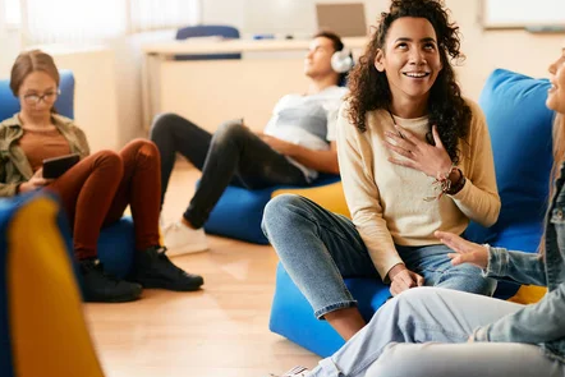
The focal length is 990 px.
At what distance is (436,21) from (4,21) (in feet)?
9.57

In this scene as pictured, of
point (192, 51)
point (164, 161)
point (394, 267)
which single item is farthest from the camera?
point (192, 51)

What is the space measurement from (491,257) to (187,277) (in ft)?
6.09

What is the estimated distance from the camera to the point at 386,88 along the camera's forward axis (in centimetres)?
277

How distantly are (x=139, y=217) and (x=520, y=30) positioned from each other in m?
5.24

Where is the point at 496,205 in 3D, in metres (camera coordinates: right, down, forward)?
(0.58, 0.04, 2.65)

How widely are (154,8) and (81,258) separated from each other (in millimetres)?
4078

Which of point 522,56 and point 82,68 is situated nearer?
point 82,68

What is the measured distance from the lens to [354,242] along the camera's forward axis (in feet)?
8.73

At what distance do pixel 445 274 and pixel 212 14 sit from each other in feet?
19.8

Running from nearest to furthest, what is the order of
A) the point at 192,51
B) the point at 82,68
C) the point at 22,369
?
1. the point at 22,369
2. the point at 82,68
3. the point at 192,51

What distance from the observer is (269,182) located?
4.39 meters

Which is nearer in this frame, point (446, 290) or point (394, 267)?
point (446, 290)

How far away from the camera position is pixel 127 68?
703cm

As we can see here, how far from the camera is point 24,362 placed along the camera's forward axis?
1171mm

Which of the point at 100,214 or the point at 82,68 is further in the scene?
the point at 82,68

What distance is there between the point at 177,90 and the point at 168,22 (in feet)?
2.51

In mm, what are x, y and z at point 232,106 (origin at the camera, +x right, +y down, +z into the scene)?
(-363, -588, 7133)

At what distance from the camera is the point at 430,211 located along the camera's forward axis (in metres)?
2.65

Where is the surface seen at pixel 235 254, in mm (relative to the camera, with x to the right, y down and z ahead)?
(-202, 288, 4284)

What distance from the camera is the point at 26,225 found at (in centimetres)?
115

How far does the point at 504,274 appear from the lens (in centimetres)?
205

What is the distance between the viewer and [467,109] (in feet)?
8.87
